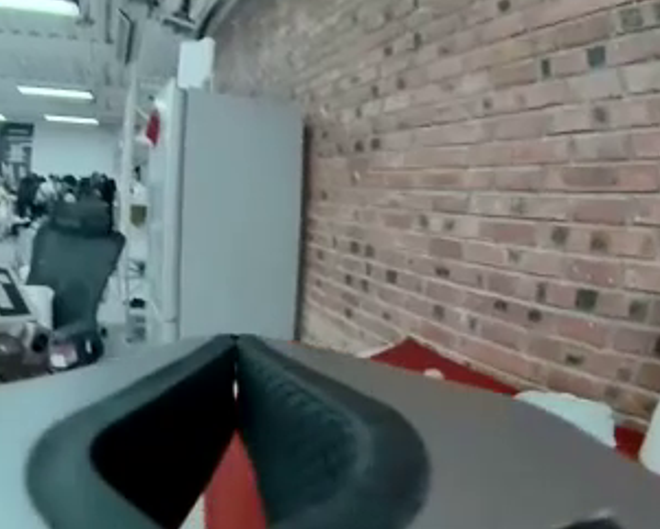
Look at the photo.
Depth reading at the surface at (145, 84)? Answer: The depth is 190 cm.
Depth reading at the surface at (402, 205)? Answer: The depth is 104 cm.
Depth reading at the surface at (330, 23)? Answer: The depth is 115 cm.
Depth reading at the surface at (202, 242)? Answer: The depth is 114 cm.
